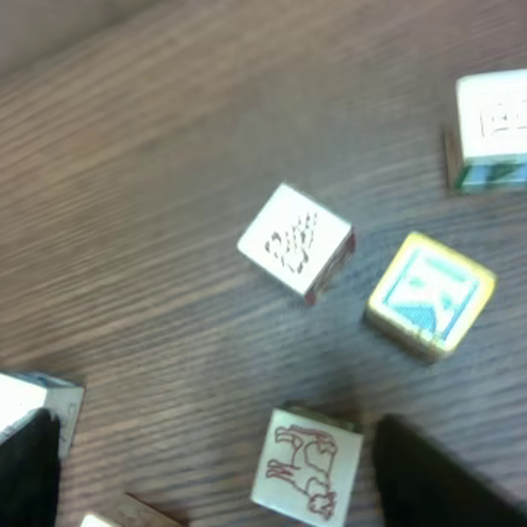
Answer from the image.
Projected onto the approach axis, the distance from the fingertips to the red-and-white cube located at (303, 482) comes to 3 centimetres.
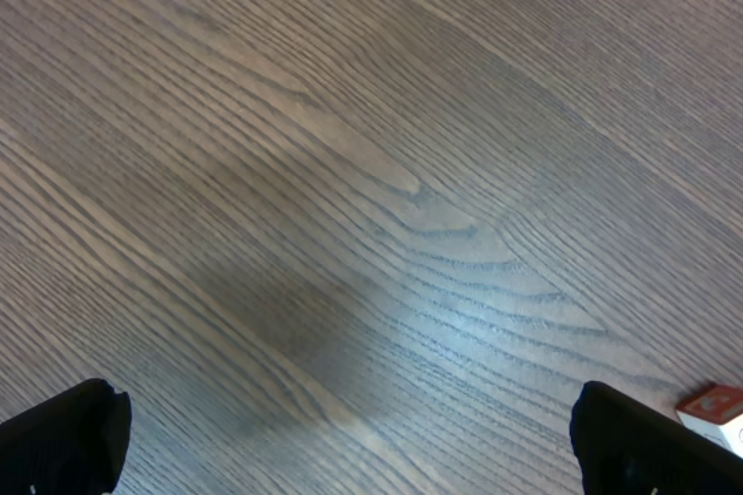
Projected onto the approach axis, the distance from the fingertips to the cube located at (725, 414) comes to 9 centimetres.
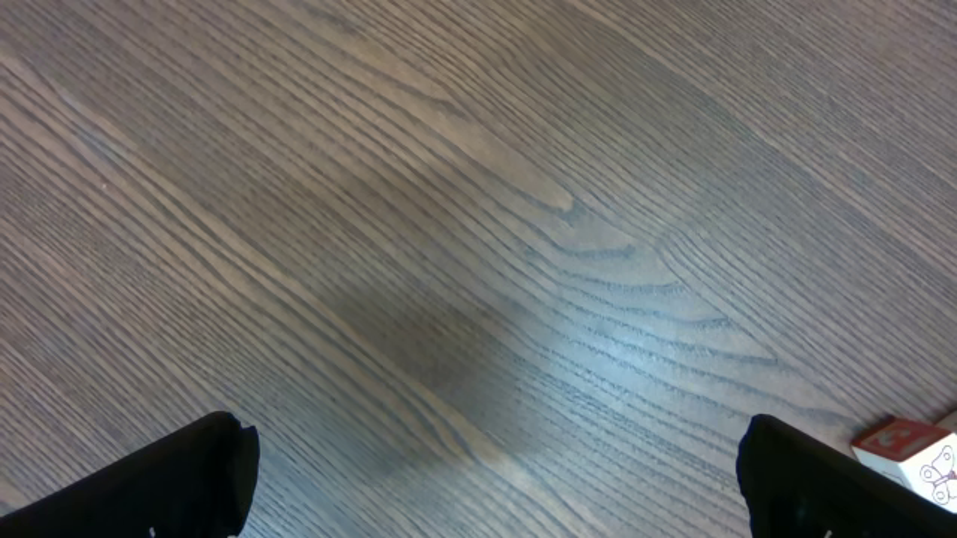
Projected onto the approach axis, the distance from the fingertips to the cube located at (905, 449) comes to 9 centimetres.
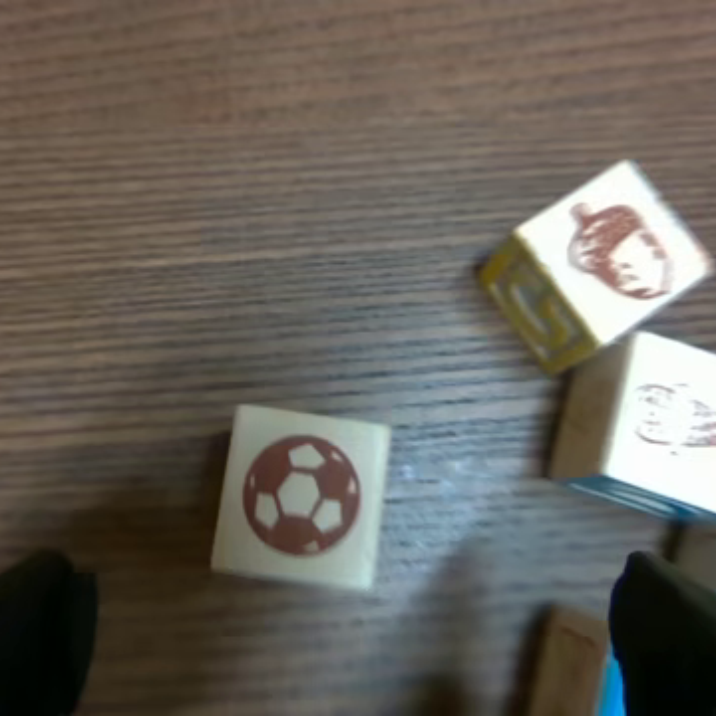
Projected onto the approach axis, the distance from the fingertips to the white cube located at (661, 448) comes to 3 centimetres.
